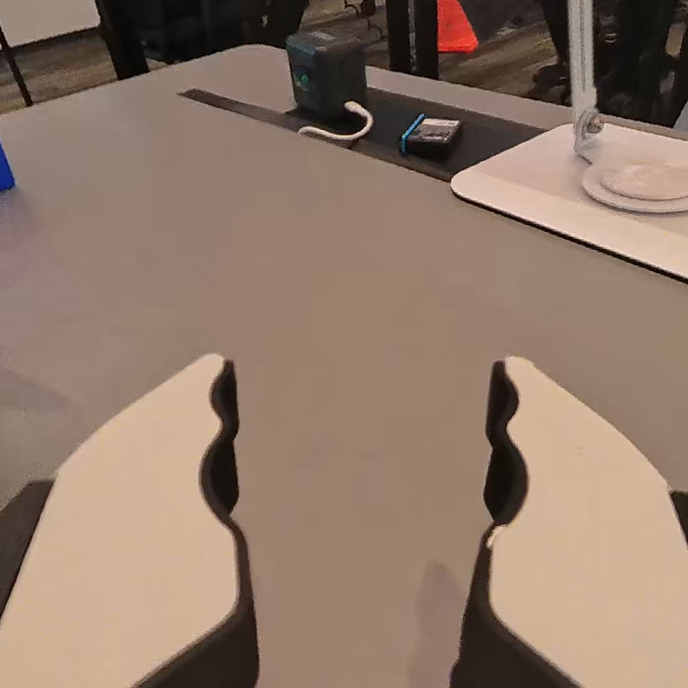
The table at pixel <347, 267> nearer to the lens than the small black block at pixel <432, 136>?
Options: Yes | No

Yes

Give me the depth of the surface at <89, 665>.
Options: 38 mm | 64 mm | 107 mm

64 mm

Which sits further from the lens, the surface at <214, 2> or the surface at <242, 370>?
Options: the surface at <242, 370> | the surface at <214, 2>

the surface at <214, 2>

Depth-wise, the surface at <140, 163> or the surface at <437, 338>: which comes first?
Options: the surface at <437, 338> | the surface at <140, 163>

the surface at <437, 338>

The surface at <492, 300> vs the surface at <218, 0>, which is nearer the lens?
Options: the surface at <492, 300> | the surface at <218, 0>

the surface at <492, 300>

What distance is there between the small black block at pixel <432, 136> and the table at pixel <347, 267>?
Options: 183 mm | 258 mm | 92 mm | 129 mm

183 mm

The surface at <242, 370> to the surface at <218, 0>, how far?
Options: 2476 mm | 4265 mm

2476 mm

